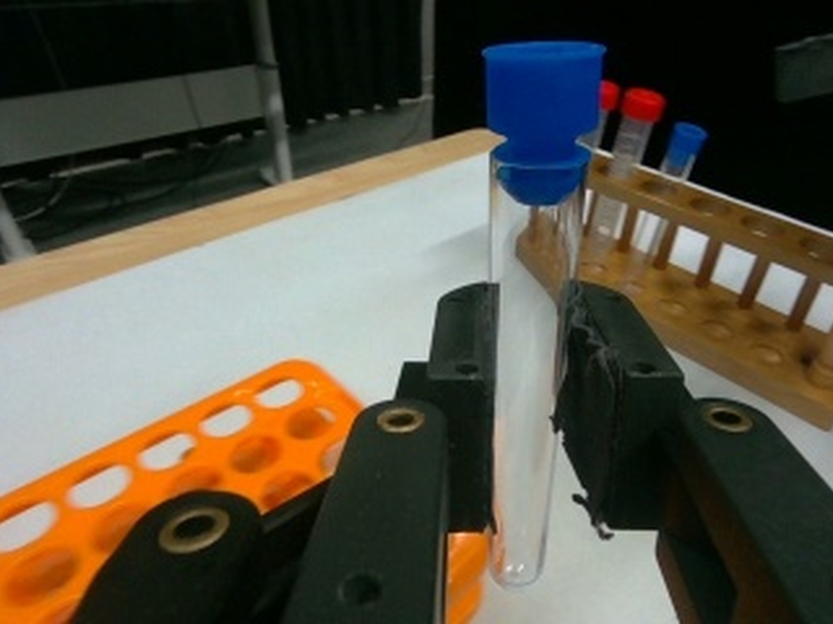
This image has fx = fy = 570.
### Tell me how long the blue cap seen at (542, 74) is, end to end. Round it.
2 cm

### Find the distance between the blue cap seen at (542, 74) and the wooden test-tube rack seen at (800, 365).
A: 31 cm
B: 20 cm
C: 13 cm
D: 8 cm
A

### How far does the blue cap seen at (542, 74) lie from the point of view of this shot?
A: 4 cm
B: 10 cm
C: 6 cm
C

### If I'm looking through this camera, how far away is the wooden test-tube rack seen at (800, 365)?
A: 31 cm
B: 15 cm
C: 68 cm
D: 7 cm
A

